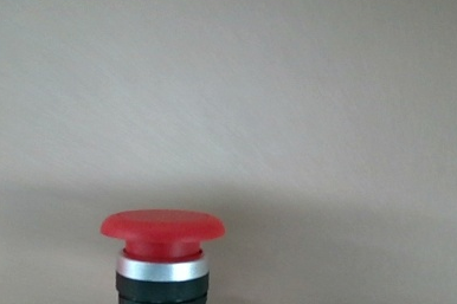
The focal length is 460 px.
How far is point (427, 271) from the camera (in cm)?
22.0
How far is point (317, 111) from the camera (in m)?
0.21
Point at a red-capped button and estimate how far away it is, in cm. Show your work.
Pixel: (163, 237)
Edges: (107, 235), (220, 235)
Size in pixels = 220 - 107 = 113 px
Actual size ≈ 3.6 cm
Distance from the camera = focal length * actual size / size in pixels = 460 * 3.6 / 113 = 14.7 cm
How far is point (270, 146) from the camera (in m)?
0.22
